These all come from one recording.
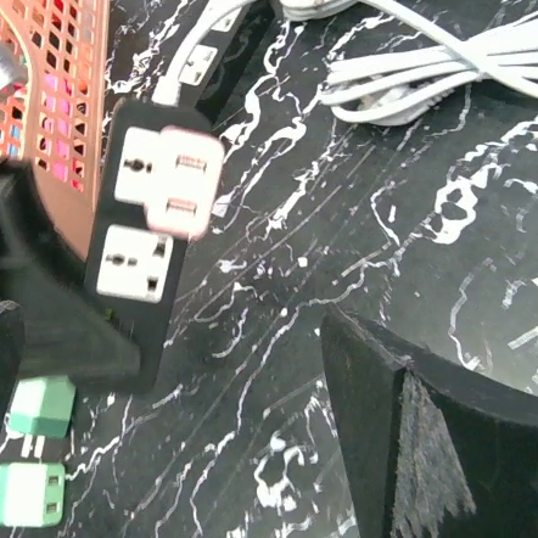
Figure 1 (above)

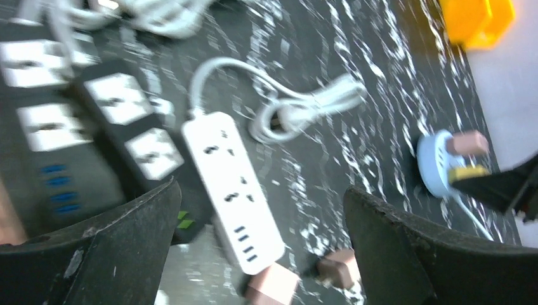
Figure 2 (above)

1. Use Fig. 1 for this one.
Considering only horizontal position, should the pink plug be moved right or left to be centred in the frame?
right
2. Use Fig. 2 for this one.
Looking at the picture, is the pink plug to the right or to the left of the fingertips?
right
